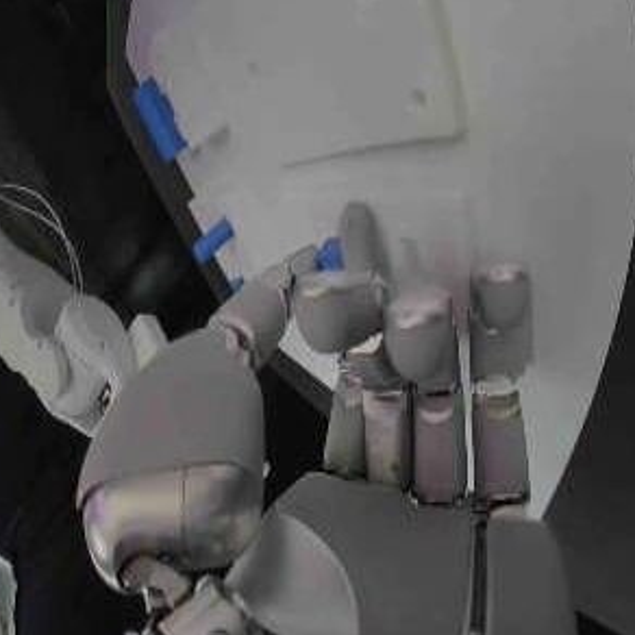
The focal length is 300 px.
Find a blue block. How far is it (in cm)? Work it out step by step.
Pixel: (151, 105)
Edge pixels: (141, 82), (176, 155)
Apparent size = √((176 − 141)² + (155 − 82)²) = 81 px
Actual size ≈ 6.4 cm
Depth = focal length × actual size / apparent size = 300 × 6.4 / 81 = 23.7 cm
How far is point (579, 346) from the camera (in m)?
0.087
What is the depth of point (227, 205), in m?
0.240
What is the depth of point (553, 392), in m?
0.106
